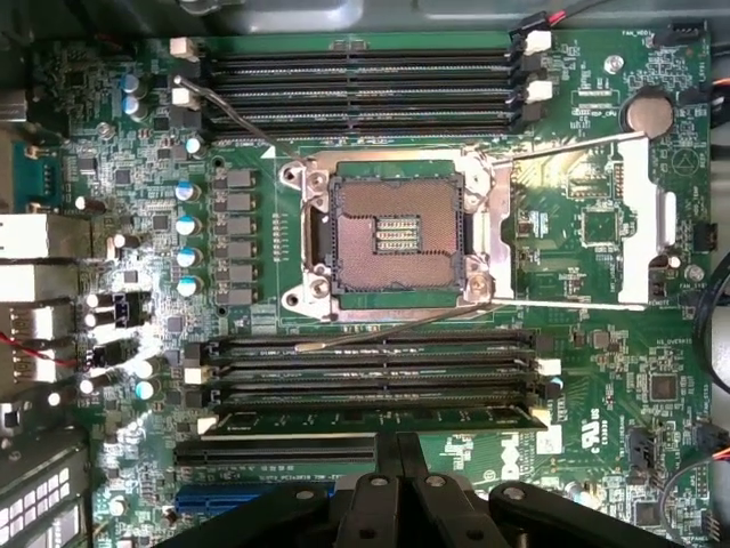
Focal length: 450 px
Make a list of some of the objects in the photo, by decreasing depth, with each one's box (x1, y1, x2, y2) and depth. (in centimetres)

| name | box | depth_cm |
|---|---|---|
| black cable | [711, 145, 730, 161] | 20.6 |
| black cable | [659, 456, 714, 546] | 20.4 |
| black memory slot | [217, 387, 537, 412] | 20.2 |
| green computer motherboard | [15, 30, 711, 548] | 20.1 |
| black PCI slot | [173, 436, 374, 467] | 19.8 |
| black memory slot | [208, 49, 508, 72] | 19.6 |
| blue PCI slot | [175, 483, 334, 516] | 19.5 |
| black memory slot | [214, 330, 536, 353] | 19.5 |
| silver capacitor | [122, 96, 149, 122] | 19.3 |

